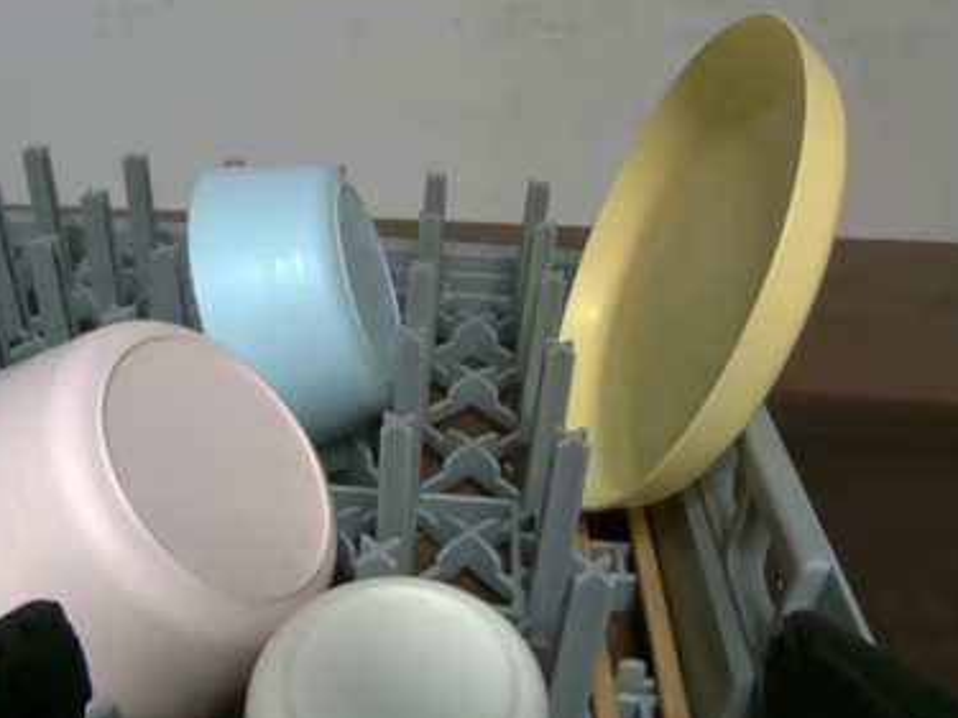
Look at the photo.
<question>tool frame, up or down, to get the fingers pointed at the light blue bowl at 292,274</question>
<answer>down</answer>
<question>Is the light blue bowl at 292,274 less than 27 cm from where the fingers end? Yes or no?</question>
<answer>yes</answer>
